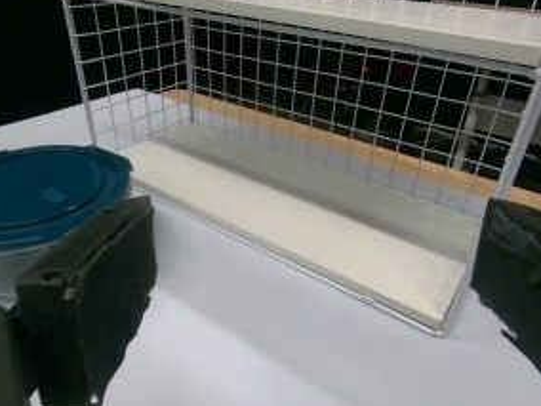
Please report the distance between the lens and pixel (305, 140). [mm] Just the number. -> 554
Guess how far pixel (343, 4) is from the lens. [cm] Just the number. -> 30.0
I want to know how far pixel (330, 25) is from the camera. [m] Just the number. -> 0.246
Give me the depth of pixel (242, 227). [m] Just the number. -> 0.374
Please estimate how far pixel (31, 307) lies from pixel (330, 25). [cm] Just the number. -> 23.1
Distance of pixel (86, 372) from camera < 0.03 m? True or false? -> False.
